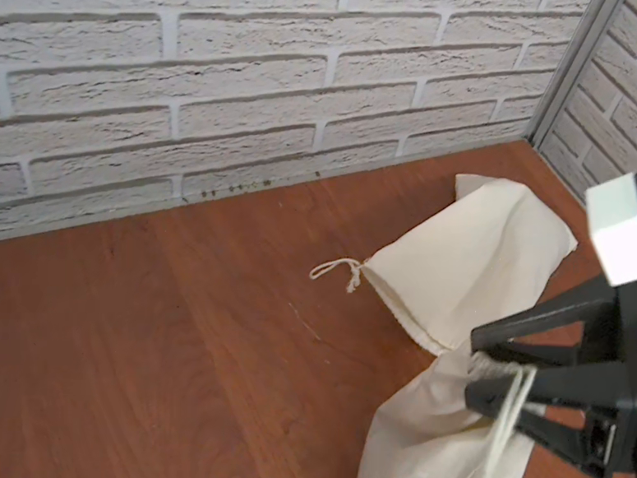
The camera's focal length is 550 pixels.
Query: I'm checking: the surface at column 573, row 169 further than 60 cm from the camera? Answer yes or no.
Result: yes
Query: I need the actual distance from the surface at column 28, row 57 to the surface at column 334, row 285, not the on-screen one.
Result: Looks like 33.1 cm.
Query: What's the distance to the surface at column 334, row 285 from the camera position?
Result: Around 64.0 cm.
